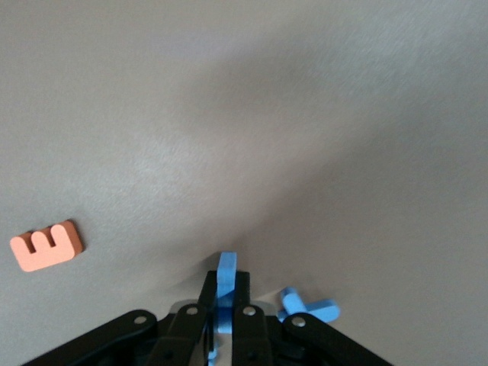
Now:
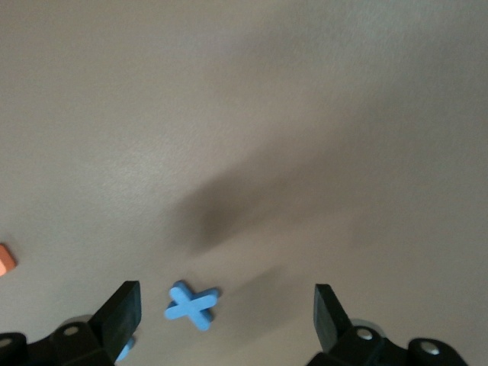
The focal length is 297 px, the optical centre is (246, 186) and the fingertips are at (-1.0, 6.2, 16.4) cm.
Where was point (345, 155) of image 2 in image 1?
out of view
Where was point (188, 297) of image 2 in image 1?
[305, 307]
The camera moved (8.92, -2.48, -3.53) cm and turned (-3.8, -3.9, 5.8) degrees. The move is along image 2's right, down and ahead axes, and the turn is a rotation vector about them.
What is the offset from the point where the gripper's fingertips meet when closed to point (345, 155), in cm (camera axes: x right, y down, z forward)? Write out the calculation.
Match in image 1: out of view, so can't triangulate
Estimated depth ≈ 17.6 cm
Right of the camera = (x − centre x) × depth ÷ focal length = (345 − 246) × 17.6 ÷ 297 = 5.9 cm
Down from the camera = (y − centre y) × depth ÷ focal length = (155 − 186) × 17.6 ÷ 297 = -1.8 cm
From the fingertips = (right, down, depth) − fingertips = (5.9, -1.8, 17.6) − (-1.0, 6.2, 16.4) = (6.9, -8.0, 1.2) cm
Between the fingers? no
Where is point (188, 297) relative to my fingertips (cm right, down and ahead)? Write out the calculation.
Match in image 1: (305, 307)
Lens distortion: small
With the camera's turn undone = (305, 307) rotated by (3.8, 3.9, -5.8) degrees = (336, 279)
Shift in x = 336 − 188 = 148 px
Pixels from centre = 336 − 246 = 90 px
Depth = (focal length × move right − pixels from centre × move ahead) ÷ shift = (297 × 8.92 − 90 × (-3.53)) ÷ 148 = (2649.24 − (-317.7)) ÷ 148 = 2966.94 ÷ 148 = 20.0 cm
Right of the camera = (x − centre x) × depth ÷ focal length = (188 − 246) × 20.0 ÷ 297 = -3.9 cm
Down from the camera = (y − centre y) × depth ÷ focal length = (297 − 186) × 20.0 ÷ 297 = 7.5 cm
From the fingertips = (right, down, depth) − fingertips = (-3.9, 7.5, 20.0) − (-1.0, 6.2, 16.4) = (-2.9, 1.3, 3.6) cm
Between the fingers? no
